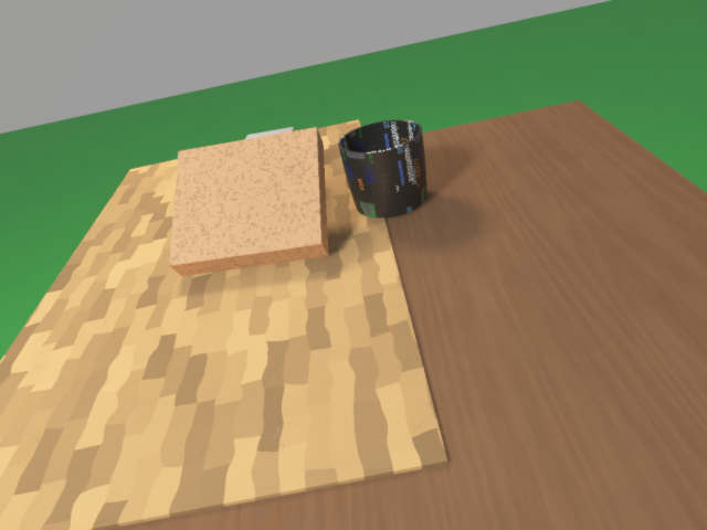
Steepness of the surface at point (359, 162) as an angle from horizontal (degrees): 89
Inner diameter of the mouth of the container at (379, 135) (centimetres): 8
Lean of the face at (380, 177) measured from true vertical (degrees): 2
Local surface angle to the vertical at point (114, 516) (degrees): 90
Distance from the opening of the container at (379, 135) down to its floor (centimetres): 8
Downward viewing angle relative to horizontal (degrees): 32
